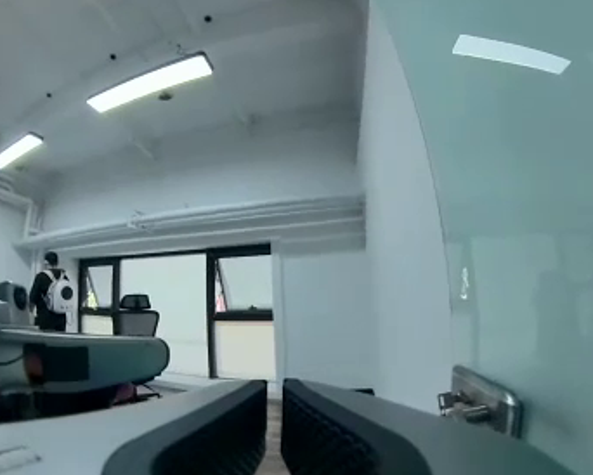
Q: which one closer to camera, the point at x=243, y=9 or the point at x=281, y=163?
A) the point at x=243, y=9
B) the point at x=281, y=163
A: A
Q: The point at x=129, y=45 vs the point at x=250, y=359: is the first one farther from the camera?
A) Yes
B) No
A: B
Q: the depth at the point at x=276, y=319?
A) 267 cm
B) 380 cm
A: A
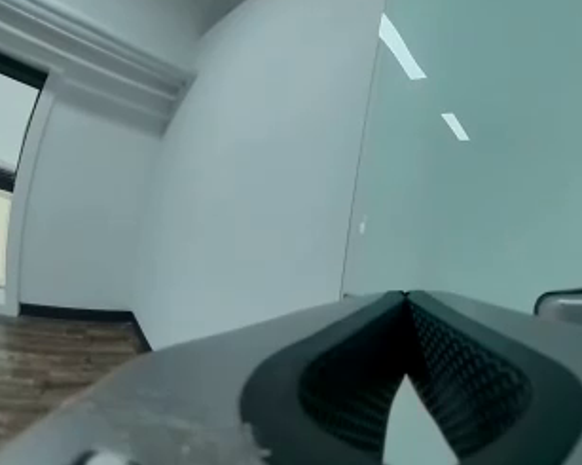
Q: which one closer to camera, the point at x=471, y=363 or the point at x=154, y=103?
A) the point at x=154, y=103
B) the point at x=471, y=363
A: B
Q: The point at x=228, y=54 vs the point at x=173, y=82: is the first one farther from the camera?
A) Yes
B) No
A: B
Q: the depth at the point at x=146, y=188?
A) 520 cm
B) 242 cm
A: B
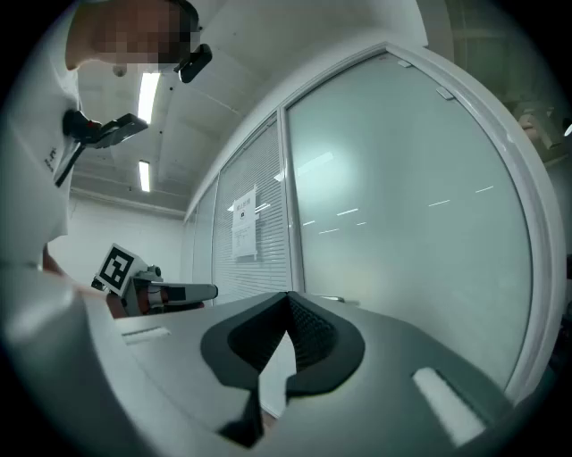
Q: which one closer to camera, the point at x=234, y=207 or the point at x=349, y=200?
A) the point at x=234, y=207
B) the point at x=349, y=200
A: B
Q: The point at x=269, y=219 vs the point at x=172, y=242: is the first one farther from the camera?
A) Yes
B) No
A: B
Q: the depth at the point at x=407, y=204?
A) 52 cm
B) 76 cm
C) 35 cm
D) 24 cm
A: C
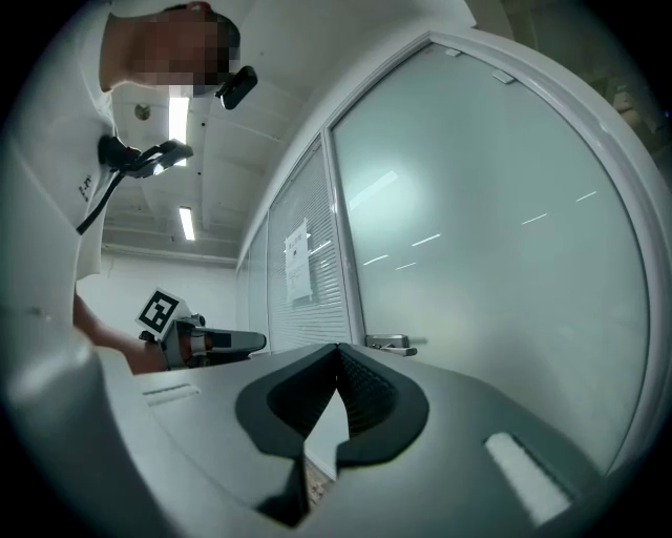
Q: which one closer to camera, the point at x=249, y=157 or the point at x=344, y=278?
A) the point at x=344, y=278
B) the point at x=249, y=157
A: A
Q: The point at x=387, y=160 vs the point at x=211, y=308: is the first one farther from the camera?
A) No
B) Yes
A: A
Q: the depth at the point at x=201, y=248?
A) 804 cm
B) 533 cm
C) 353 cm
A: C
